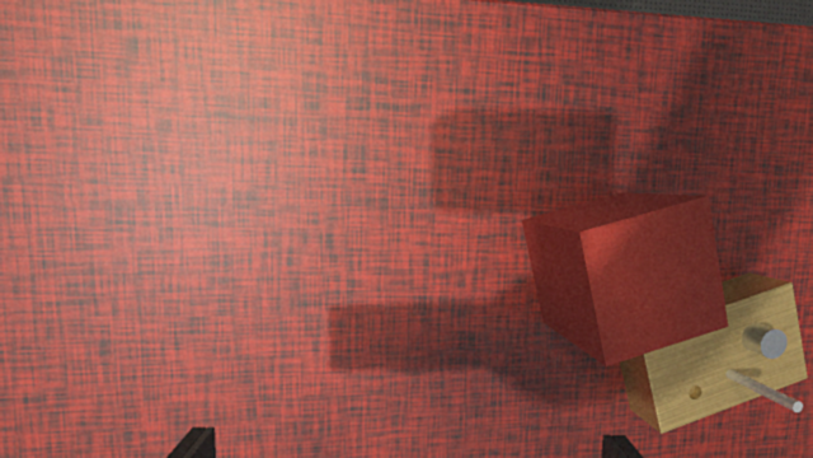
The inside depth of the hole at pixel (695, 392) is 0.004 metres.
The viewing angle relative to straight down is 10°.
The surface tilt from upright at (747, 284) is 0°.
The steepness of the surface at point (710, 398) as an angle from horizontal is 0°.
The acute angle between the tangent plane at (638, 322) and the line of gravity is 90°.
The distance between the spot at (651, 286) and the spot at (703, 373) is 0.073 metres.
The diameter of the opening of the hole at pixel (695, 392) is 0.006 metres.
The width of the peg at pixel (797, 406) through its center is 0.004 metres.
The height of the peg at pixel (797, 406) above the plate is 0.029 metres.
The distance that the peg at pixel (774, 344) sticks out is 0.009 metres.
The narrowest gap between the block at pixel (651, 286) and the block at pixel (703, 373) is 0.008 metres.
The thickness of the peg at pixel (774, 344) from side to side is 0.013 metres.
